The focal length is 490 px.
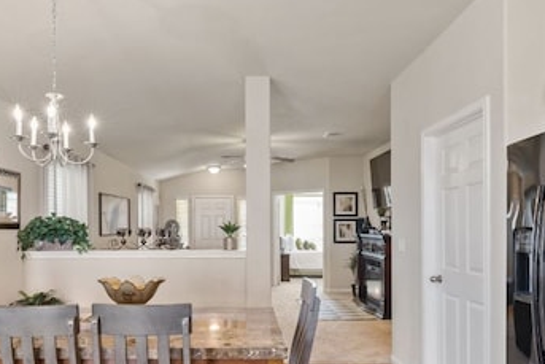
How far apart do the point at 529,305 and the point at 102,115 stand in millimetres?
4259

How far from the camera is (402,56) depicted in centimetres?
390

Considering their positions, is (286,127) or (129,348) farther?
(286,127)

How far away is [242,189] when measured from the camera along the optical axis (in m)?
10.9

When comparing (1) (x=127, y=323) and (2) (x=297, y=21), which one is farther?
(2) (x=297, y=21)

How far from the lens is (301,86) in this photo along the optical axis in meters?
4.53

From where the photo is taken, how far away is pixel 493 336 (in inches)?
106

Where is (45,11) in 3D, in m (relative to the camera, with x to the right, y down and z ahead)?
(-1.29, -0.95, 2.82)

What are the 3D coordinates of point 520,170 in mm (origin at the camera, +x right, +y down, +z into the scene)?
(1172, -42, 2417)

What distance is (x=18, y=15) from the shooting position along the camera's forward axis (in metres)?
2.83

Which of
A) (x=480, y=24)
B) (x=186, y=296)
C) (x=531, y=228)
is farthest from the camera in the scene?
(x=186, y=296)

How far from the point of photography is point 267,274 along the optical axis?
390 cm

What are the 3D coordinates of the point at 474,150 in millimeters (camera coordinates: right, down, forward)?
(1272, -188, 3223)

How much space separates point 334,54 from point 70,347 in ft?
9.11

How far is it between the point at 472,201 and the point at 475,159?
0.85 ft

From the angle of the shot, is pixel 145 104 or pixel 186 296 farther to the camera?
pixel 145 104

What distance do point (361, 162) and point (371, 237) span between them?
2447 mm

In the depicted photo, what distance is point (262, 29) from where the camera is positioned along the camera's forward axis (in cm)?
324

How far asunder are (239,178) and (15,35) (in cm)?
784

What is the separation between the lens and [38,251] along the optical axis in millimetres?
4046

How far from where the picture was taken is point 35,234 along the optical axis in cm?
382

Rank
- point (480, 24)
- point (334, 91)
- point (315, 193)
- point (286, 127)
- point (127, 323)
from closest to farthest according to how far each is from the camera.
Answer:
point (127, 323), point (480, 24), point (334, 91), point (286, 127), point (315, 193)

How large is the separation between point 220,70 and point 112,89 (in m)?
1.04
